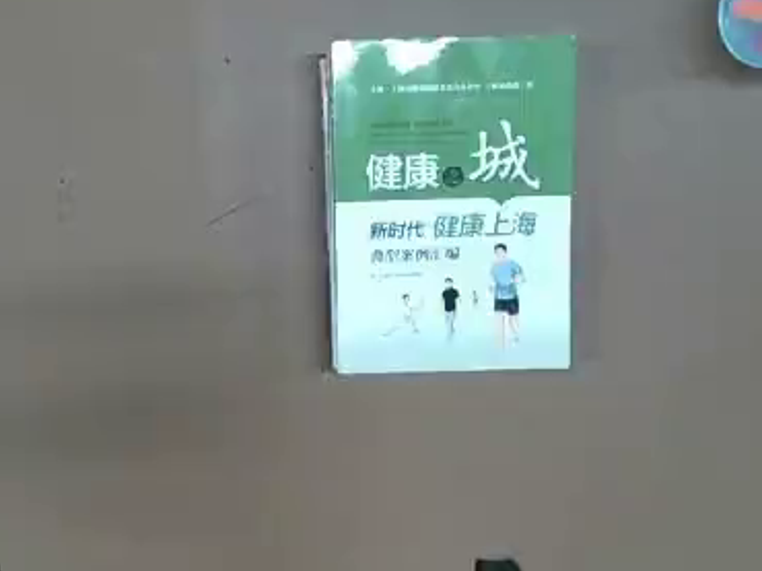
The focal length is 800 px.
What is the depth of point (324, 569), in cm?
66.0
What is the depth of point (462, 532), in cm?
65.7
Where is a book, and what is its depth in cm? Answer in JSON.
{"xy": [445, 128], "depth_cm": 56.7}
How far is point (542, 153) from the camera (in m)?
0.571
